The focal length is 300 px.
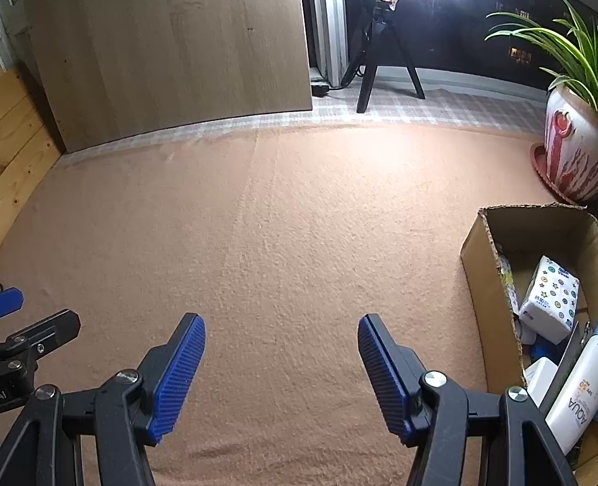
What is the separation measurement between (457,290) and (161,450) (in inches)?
11.78

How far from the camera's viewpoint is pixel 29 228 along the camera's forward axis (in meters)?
0.377

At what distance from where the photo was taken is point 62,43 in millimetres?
344

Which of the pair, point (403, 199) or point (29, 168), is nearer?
point (403, 199)

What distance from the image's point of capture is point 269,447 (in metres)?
0.189

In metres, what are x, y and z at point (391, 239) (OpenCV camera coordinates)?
(0.095, -0.004, 0.296)

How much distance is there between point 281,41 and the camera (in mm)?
392

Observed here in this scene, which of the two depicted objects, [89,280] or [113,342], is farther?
[89,280]

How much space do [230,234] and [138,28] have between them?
0.409 meters

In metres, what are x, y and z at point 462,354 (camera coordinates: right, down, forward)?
(0.142, 0.095, 0.216)

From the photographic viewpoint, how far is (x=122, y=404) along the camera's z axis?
0.188ft

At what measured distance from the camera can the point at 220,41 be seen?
38.9cm

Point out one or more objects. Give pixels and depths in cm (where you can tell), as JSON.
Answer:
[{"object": "open cardboard box", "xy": [485, 288], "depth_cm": 21.6}, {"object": "red-and-white plant pot", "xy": [580, 157]}, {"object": "white bottle", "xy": [585, 382]}, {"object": "white tissue pack", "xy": [551, 298]}]

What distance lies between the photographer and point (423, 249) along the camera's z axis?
28.5 centimetres

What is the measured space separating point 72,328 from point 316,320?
0.191 meters

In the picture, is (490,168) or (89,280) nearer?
(89,280)

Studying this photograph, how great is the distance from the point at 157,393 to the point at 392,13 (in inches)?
20.76

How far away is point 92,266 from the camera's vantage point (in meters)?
0.311
